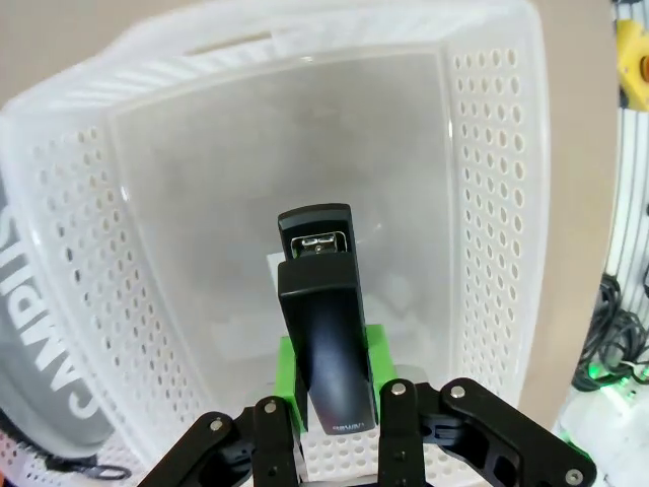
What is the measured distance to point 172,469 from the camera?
79 mm

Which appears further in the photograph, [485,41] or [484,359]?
[484,359]

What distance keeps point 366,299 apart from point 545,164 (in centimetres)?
13.5

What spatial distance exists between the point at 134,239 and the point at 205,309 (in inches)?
2.42

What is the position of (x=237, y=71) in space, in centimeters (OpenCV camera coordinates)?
(-4.4, -8.9, 16.7)

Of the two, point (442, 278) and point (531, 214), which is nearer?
point (531, 214)

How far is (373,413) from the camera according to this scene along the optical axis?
0.142m

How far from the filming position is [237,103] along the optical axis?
0.174 meters

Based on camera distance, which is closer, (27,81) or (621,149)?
(27,81)

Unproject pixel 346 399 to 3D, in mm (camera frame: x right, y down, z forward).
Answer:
(8, 59, 138)

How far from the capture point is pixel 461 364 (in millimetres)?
243

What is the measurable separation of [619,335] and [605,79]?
0.414m

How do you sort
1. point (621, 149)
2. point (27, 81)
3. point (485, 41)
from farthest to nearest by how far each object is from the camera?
point (621, 149), point (27, 81), point (485, 41)

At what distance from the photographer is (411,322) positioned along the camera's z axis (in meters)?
0.235

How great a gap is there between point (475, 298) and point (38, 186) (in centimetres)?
23.6

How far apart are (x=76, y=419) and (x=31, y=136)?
6.97 inches

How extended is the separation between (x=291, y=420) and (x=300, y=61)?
15.9cm

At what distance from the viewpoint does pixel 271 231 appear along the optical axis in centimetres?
20.3

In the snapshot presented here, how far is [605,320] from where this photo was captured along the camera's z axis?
40.7cm

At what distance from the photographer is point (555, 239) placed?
0.223m

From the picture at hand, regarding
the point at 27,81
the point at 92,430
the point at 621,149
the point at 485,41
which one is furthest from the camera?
the point at 621,149

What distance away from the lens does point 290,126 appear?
0.181 meters

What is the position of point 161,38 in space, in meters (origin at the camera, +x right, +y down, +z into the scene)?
(-0.054, -0.069, 0.099)
